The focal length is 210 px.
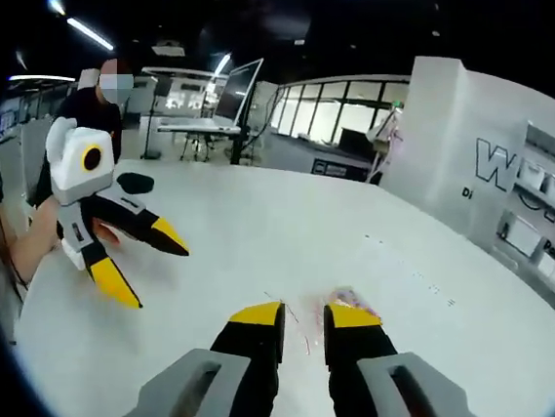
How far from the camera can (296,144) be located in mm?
2575

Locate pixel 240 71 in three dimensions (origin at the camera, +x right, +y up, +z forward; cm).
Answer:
(-15.6, 52.4, 66.5)

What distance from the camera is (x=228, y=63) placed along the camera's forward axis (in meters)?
4.222

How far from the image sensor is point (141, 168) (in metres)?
0.512

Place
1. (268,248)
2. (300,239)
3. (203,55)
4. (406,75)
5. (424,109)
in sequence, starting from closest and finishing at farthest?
1. (268,248)
2. (300,239)
3. (424,109)
4. (406,75)
5. (203,55)

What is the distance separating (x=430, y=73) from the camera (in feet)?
5.918

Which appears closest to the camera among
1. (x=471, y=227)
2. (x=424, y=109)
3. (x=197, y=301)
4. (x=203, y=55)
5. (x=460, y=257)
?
(x=197, y=301)

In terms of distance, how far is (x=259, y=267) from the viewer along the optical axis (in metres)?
0.274

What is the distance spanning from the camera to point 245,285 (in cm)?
23.6

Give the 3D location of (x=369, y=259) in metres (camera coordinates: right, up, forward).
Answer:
(0.168, -0.095, 0.349)

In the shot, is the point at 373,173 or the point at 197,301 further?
the point at 373,173

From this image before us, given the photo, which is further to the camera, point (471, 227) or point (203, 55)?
point (203, 55)

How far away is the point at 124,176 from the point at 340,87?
16.256 feet

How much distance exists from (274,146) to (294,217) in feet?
9.122

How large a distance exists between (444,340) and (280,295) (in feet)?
0.800

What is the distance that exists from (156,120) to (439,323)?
4.120 meters

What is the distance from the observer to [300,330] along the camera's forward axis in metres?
0.189

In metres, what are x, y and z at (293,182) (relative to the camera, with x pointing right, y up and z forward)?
(0.054, 0.091, 0.716)

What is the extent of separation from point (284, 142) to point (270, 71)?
128.32 inches

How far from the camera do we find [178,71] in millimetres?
3937

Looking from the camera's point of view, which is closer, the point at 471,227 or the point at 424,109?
the point at 471,227

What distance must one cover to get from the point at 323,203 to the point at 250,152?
3.643 meters

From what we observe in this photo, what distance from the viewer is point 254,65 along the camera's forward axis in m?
0.567
